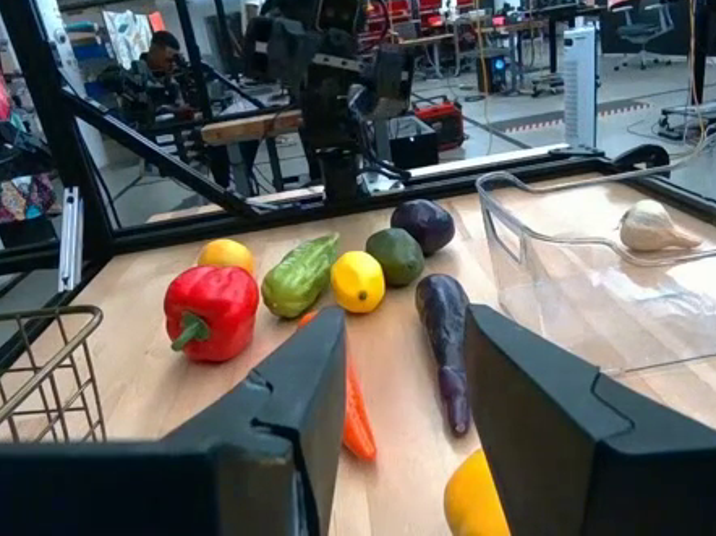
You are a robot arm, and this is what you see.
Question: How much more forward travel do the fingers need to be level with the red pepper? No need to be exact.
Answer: about 0.28m

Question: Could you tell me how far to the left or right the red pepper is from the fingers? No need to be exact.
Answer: left by 0.12m

